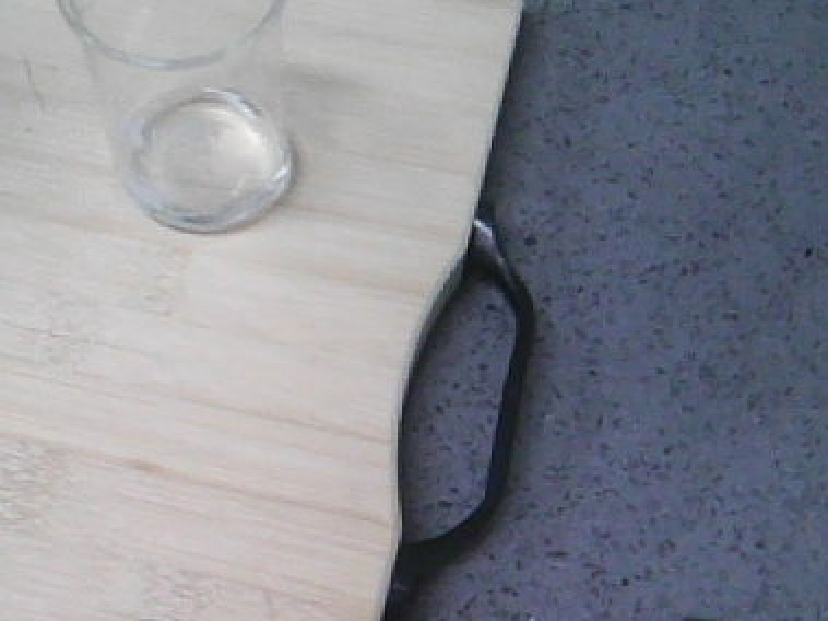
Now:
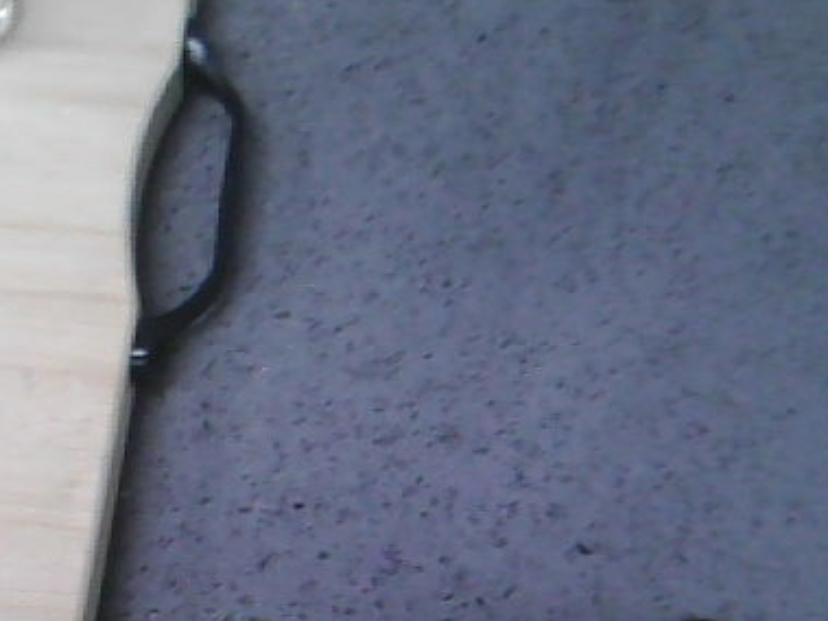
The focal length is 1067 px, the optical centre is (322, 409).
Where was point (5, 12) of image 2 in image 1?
[282, 174]
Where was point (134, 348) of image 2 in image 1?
[392, 583]
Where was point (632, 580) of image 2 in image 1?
out of view
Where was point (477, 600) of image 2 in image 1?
out of view
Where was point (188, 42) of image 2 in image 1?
[477, 227]
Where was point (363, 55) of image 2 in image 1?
[668, 257]
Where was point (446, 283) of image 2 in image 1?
[760, 543]
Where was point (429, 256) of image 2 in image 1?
[739, 507]
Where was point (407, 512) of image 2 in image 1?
out of view
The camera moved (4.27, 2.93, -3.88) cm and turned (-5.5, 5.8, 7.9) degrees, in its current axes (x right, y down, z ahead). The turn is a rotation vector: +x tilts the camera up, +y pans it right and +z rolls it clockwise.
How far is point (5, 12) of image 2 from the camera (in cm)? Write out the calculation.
In image 1: (282, 174)
Lens distortion: small
Corrected for the turn = (282, 174) rotated by (5.5, -5.8, -7.9) degrees = (130, 77)
Shift in x = 130 - 5 = 125 px
Pixels from centre = 130 - 322 = -192 px
Depth = (focal length · move right - pixels from centre · move ahead) / shift = (1067 · 4.27 - (-192) · (-3.88)) / 125 = (4556.09 - 744.96) / 125 = 3811.13 / 125 = 30.5 cm
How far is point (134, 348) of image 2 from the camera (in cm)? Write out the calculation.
In image 1: (392, 583)
Lens distortion: small
Corrected for the turn = (392, 583) rotated by (5.5, -5.8, -7.9) degrees = (300, 475)
Shift in x = 300 - 134 = 166 px
Pixels from centre = 300 - 322 = -22 px
Depth = (focal length · move right - pixels from centre · move ahead) / shift = (1067 · 4.27 - (-22) · (-3.88)) / 166 = (4556.09 - 85.36) / 166 = 4470.73 / 166 = 26.9 cm
